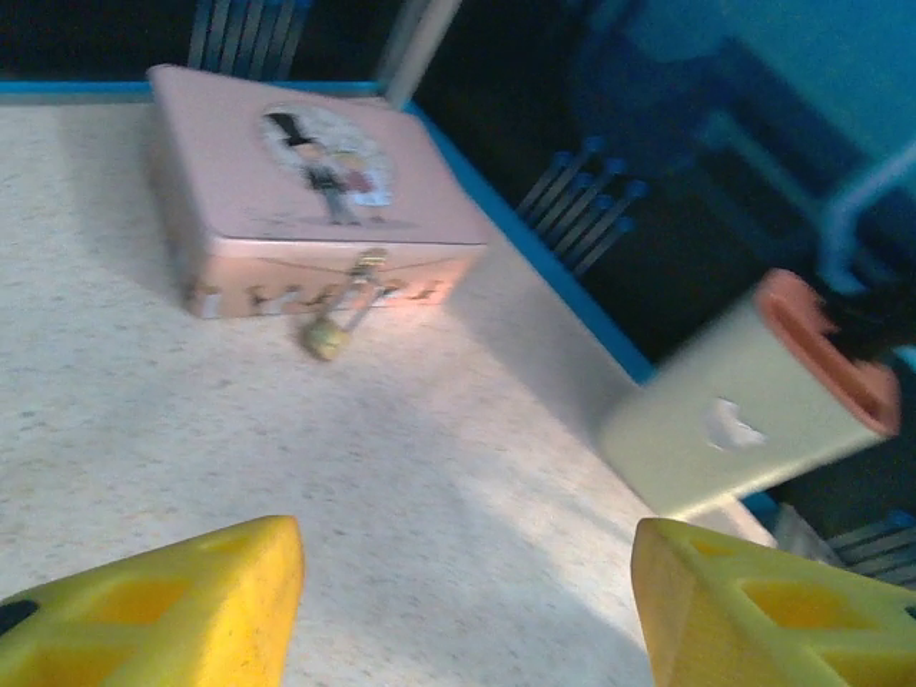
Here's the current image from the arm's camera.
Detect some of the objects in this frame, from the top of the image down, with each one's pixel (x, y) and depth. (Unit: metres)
1. pink metal box: [271, 196], 0.387 m
2. brass padlock: [331, 329], 0.428 m

